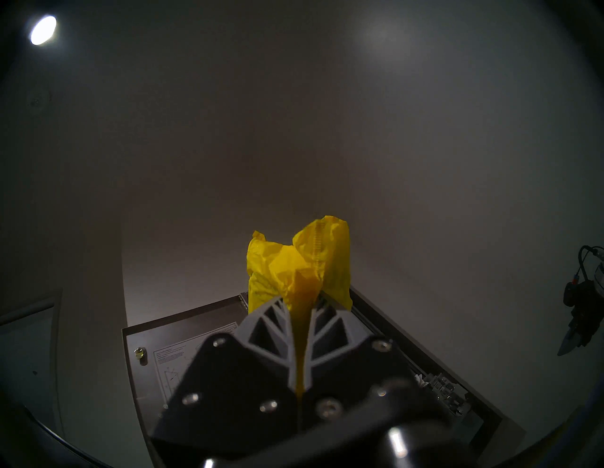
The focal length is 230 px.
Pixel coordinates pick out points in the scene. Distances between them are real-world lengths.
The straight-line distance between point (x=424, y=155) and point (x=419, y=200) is 14.0 centimetres.
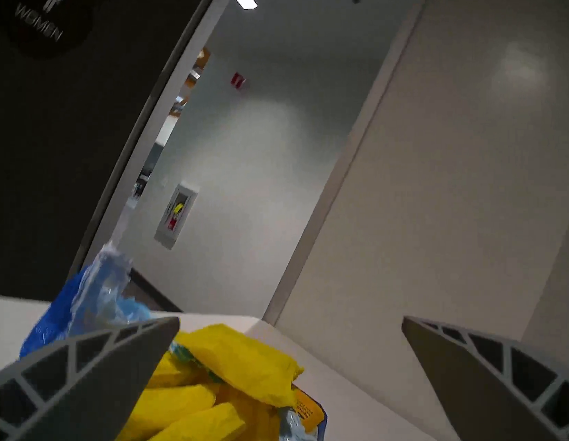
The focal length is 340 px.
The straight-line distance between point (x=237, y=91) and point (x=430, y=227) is 315.6 centimetres.
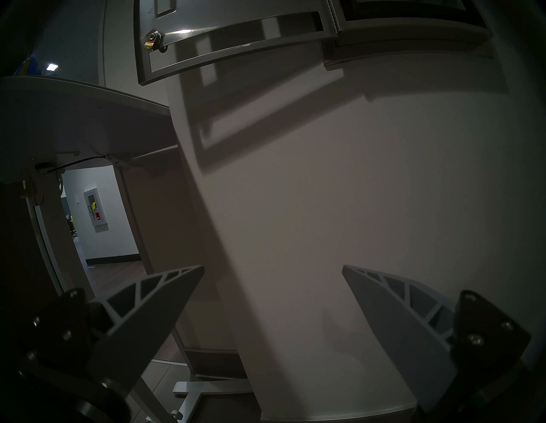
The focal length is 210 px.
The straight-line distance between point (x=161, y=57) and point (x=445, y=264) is 59.7 centimetres.
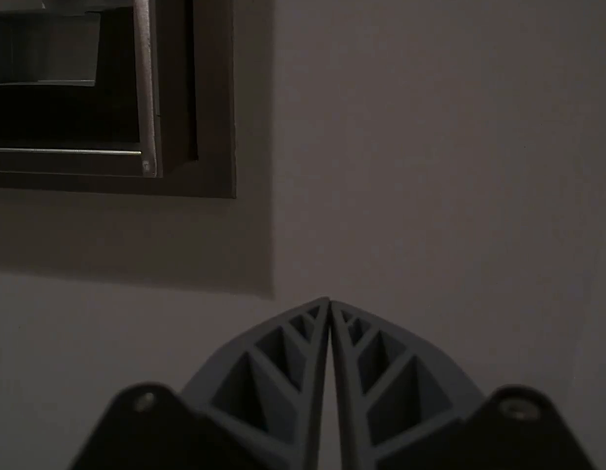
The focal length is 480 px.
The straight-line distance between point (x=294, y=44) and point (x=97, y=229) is 19.0 centimetres.
